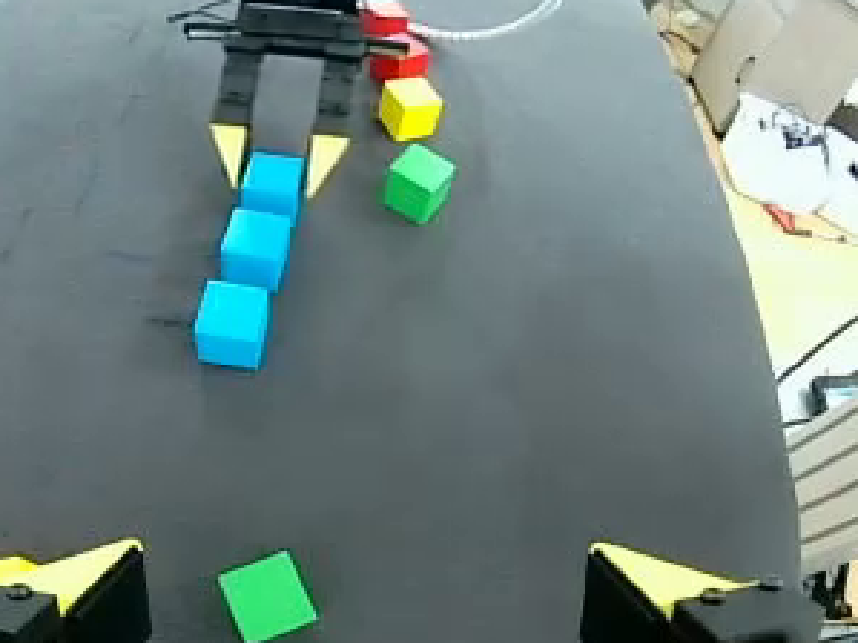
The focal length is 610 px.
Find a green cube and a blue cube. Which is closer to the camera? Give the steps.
Green cube: pixel (268, 604), depth: about 21.7 cm
Blue cube: pixel (231, 320), depth: about 27.9 cm
Comparison: 21.7 < 27.9
Answer: green cube
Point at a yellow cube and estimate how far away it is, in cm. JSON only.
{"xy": [408, 101], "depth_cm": 37.6}
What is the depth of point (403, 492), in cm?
27.8
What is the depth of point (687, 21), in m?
2.067
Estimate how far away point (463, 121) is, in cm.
42.1
